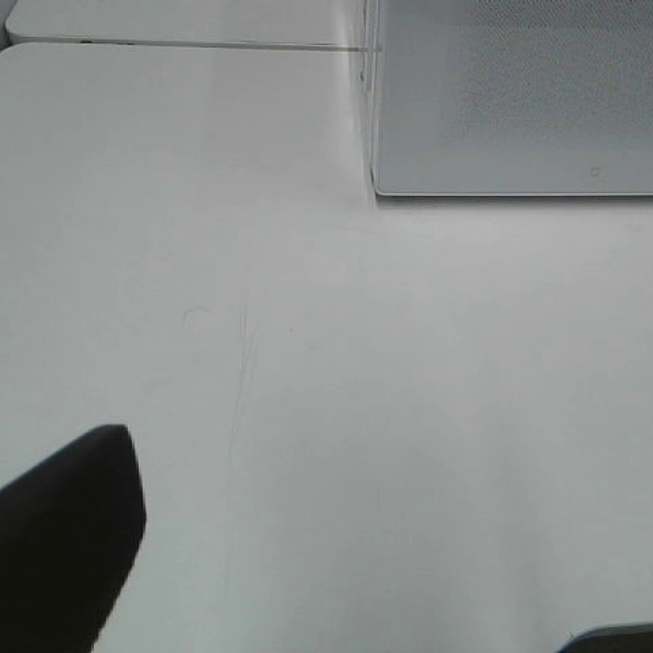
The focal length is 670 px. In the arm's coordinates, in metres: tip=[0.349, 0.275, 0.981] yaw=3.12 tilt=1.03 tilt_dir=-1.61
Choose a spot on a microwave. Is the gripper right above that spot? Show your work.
Microwave: at (491, 95)
Where the gripper would land: below the picture
Gap right in the picture: about 0.068 m
Gap up in the picture: about 0.366 m
Picture right, in the arm's axes = (cos(yaw), sin(yaw)) = (cos(3.12), sin(3.12)) = (-1.000, 0.022)
Picture up, in the arm's axes = (-sin(yaw), cos(yaw)) = (-0.022, -1.000)
Move = gap right * picture right + gap up * picture up = 0.068 * (-1.000, 0.022) + 0.366 * (-0.022, -1.000) = (-0.076, -0.365) m
New position = tip + move = (0.349, 0.275) + (-0.076, -0.365) = (0.273, -0.090) m
Distance to move = sqrt((-0.076)^2 + (-0.365)^2) = 0.373 m
Lined up (within 0.02 m)? 0.373 >= 0.02, so no
